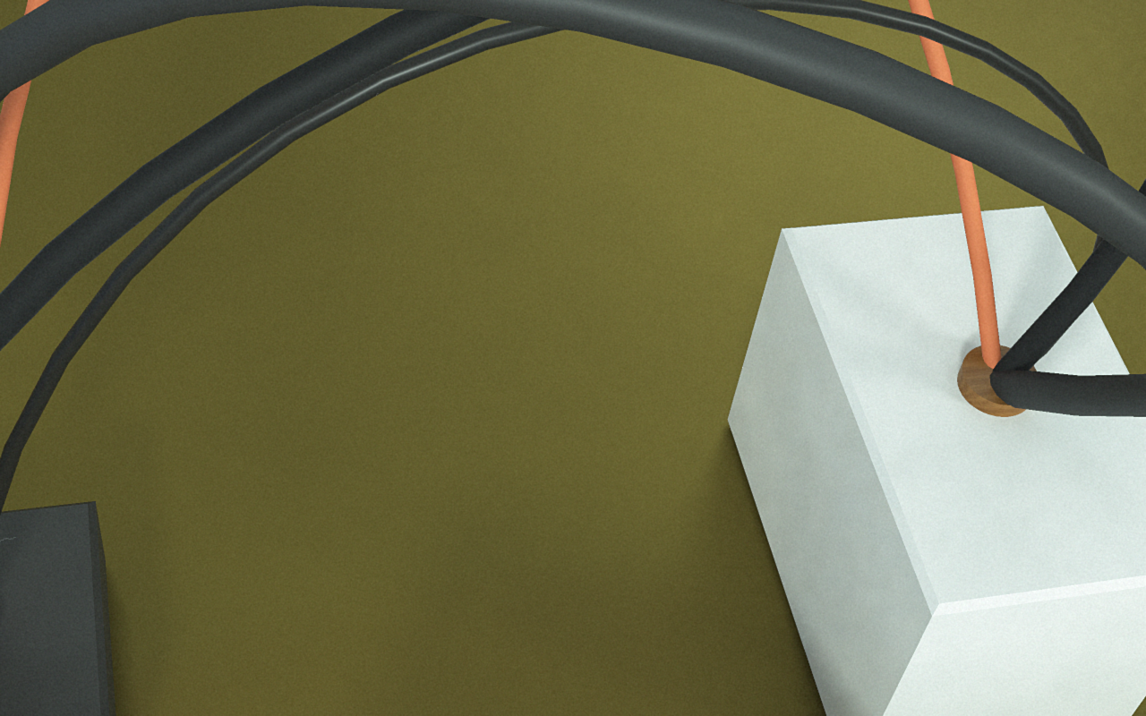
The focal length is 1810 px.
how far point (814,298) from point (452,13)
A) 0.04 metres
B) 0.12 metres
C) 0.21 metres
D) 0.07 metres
C
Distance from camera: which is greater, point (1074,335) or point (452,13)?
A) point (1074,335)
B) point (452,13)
A
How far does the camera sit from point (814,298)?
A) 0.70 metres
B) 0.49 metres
B
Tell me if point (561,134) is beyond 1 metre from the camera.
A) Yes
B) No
B
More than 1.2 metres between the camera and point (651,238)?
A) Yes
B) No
B
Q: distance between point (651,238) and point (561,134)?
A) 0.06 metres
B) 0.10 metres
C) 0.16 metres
A
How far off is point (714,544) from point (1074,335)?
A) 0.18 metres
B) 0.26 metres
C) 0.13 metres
C
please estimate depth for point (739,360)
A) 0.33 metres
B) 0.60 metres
B
